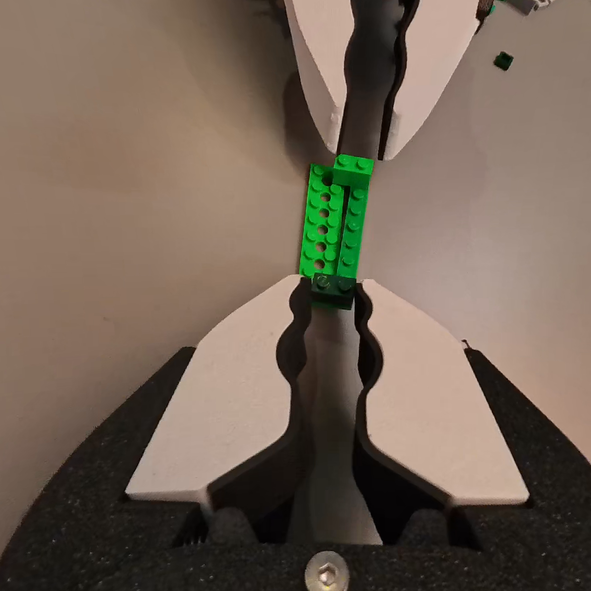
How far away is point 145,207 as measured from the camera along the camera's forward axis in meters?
0.166

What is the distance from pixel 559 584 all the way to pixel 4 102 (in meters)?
0.234

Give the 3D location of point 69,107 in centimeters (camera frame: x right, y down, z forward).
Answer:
(-9.5, -7.9, 17.8)

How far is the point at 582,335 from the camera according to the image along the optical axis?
0.161 m

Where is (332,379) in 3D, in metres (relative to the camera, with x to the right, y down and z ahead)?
(0.015, 0.034, 0.148)

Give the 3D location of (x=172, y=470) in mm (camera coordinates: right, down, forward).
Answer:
(-21, 31, 67)

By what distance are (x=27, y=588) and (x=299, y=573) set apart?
1.44 inches

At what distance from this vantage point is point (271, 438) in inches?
2.78

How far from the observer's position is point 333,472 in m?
0.138

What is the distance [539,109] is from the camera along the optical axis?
0.656 ft

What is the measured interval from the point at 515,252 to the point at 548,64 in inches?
4.90

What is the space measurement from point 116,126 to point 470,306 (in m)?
0.173

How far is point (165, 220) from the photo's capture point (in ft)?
0.540

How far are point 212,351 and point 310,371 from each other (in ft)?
0.205

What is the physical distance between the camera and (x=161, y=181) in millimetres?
170

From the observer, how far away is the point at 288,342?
98 millimetres

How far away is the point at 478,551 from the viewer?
5.2 cm
